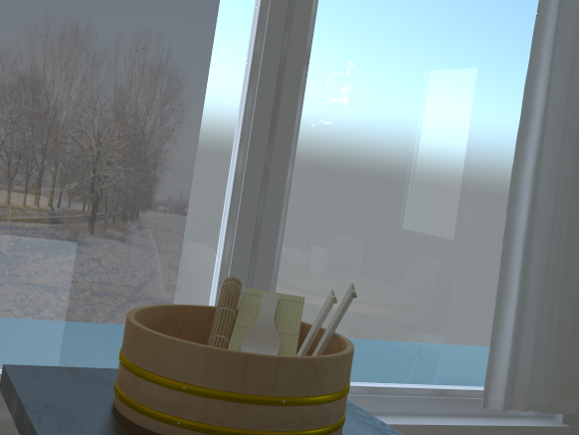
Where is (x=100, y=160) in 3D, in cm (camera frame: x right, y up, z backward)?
(-58, 18, -271)

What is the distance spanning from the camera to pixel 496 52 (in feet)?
10.8

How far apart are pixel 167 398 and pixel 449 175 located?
84.4 inches

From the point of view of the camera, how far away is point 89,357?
2769 millimetres

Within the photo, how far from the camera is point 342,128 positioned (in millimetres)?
3055

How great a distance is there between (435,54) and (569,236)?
84cm

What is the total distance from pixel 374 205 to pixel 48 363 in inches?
47.9

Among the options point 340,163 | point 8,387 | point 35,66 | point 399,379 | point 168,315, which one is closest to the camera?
point 8,387

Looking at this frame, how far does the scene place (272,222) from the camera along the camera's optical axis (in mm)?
2942

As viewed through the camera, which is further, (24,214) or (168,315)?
(24,214)

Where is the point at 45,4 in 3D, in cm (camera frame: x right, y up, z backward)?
(-73, 64, -258)

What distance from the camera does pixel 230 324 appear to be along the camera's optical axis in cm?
156

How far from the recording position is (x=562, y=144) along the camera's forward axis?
10.6 ft

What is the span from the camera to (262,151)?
2898 millimetres

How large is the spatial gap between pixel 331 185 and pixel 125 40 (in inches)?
34.2

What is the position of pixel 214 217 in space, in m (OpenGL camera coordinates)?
(-0.25, 0.00, -2.89)

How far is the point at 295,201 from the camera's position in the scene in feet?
9.87

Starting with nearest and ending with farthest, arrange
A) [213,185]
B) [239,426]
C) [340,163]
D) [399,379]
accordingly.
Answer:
[239,426] → [213,185] → [340,163] → [399,379]

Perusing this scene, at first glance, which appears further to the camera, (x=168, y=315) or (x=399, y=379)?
(x=399, y=379)

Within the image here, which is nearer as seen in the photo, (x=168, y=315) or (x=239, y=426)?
(x=239, y=426)

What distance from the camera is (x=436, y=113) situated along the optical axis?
10.5ft

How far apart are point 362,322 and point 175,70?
112 centimetres

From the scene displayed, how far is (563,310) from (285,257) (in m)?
1.09
